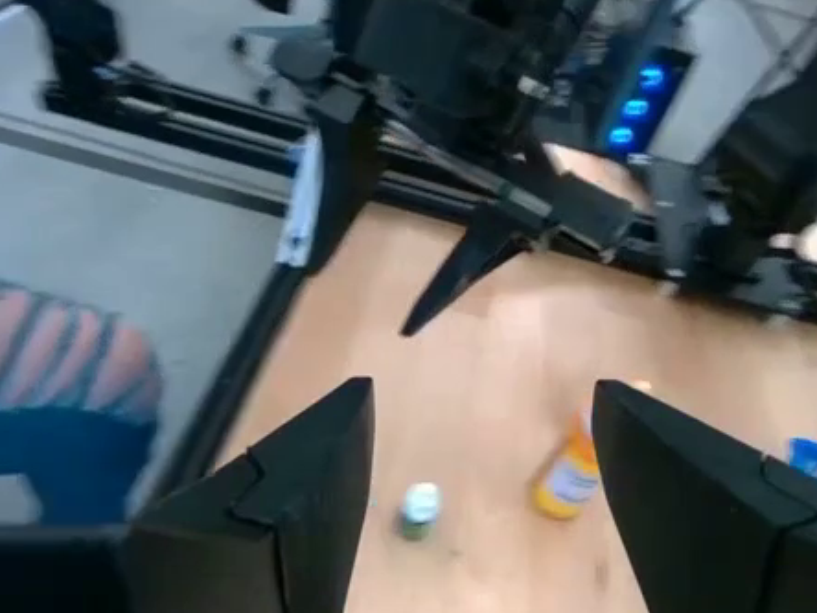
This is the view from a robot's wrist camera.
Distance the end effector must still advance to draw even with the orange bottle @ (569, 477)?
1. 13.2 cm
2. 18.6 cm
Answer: 2
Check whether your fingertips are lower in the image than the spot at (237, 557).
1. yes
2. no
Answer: 2
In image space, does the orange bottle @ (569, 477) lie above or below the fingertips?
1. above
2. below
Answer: 2
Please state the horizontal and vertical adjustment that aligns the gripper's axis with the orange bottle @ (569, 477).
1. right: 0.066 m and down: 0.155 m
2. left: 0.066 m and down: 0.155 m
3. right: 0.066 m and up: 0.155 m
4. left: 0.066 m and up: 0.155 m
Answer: 1
